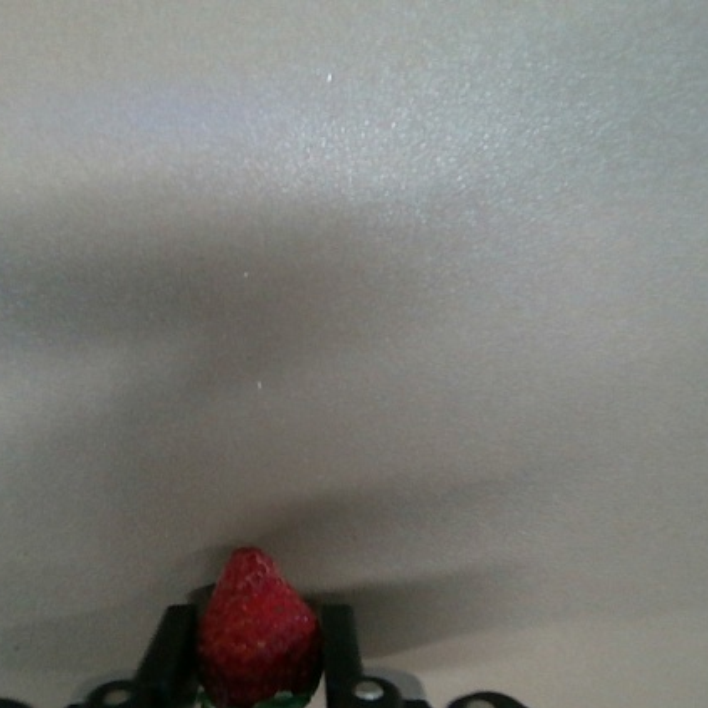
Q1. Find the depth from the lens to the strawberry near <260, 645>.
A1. Approximately 13.5 cm.

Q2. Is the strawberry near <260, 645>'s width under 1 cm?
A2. no

